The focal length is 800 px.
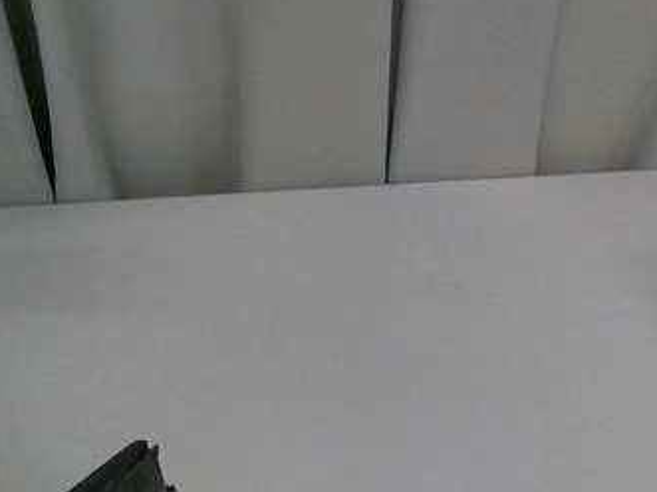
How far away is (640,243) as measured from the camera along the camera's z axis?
48.3 cm

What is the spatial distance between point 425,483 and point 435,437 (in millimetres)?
28

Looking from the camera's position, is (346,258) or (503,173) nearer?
(346,258)

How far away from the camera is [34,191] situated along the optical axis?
53.1 centimetres

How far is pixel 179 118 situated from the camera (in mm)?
524

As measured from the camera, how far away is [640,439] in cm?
33.4

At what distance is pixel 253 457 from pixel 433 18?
0.28 m

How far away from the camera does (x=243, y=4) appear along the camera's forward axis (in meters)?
0.47

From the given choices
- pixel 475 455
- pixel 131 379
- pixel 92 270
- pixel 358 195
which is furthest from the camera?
pixel 358 195

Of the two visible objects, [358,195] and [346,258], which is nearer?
[346,258]

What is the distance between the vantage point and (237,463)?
335 mm

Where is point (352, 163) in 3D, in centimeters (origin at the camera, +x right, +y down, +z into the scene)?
(1.7, -5.4, 53.7)

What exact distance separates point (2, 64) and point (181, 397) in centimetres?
22.9

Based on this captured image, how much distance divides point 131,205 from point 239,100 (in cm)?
9.9

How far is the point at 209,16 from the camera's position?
19.21 inches

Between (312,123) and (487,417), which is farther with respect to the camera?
(312,123)

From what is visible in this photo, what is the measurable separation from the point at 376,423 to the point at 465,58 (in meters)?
0.25

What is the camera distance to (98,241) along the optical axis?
0.50 metres

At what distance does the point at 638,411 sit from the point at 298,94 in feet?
0.92

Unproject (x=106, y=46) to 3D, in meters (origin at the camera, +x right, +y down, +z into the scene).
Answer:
(-0.128, -0.116, 0.488)

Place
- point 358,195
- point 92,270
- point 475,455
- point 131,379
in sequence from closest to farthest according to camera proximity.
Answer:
point 475,455, point 131,379, point 92,270, point 358,195

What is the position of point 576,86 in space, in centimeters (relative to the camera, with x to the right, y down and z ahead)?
(16.6, -10.7, 52.6)

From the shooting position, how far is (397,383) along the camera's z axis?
1.224 ft
